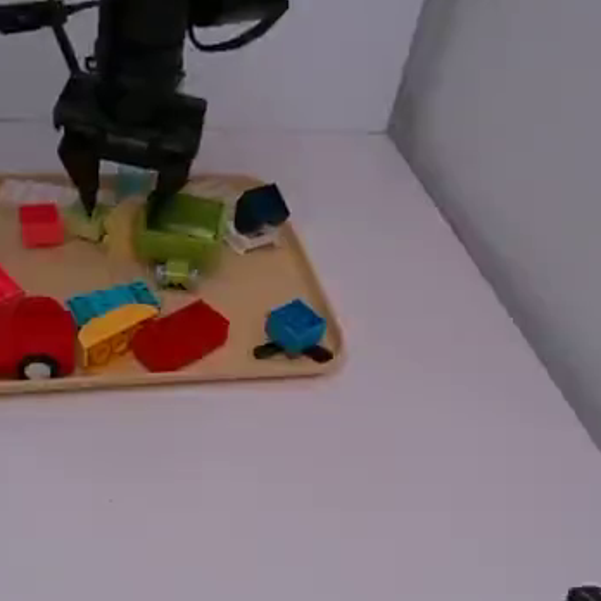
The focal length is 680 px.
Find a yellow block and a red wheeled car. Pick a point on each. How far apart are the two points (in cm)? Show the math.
Yellow block: pixel (104, 337), depth ≈ 45.1 cm
Red wheeled car: pixel (25, 337), depth ≈ 44.3 cm
Gap across the image ≈ 5.0 cm
Depth gap = 45.1 − 44.3 = 0.8 cm
Total distance = √(gap across the image² + depth gap²) = √(5.0² + 0.8²) = 5.1 cm
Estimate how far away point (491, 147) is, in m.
0.635
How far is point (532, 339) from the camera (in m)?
0.587
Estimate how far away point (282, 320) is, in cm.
49.7
